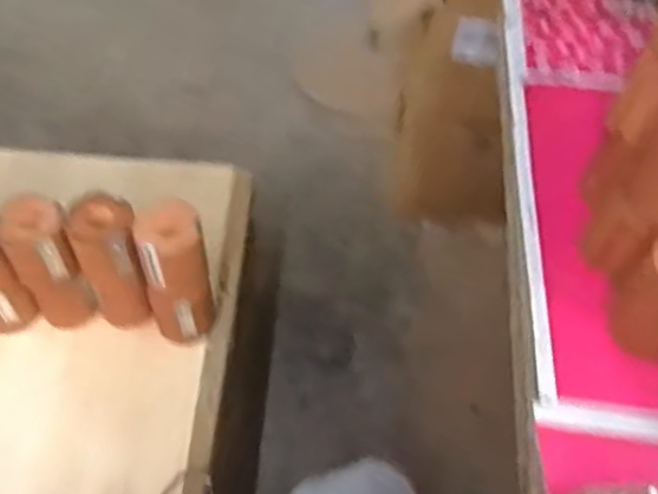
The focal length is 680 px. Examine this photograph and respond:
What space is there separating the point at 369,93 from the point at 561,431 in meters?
1.335

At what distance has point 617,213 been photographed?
24.59 inches

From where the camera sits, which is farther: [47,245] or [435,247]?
[435,247]

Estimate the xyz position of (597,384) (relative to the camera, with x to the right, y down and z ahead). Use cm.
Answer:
(23.4, 12.0, 60.6)

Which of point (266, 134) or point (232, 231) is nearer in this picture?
point (232, 231)

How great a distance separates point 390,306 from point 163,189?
0.612m

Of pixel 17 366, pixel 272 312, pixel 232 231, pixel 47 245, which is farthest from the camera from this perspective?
pixel 272 312

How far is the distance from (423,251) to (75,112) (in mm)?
923

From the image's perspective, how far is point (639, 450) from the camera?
1.858ft

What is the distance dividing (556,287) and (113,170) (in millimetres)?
661

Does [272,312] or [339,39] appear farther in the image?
[339,39]

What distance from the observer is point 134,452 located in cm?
79.7

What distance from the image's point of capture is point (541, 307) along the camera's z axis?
0.649m

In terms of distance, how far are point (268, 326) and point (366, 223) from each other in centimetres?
34.7

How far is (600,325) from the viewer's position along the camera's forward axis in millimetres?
634

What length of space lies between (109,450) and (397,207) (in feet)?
2.800

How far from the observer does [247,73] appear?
6.001 ft

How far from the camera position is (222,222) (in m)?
0.993

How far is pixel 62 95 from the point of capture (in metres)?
1.666

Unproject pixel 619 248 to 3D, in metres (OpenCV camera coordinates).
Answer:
(0.261, 0.002, 0.625)

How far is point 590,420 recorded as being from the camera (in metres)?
0.583

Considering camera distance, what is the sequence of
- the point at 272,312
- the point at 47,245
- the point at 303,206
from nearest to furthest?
1. the point at 47,245
2. the point at 272,312
3. the point at 303,206

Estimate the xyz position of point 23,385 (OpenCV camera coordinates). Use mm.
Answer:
(-390, 177, 841)
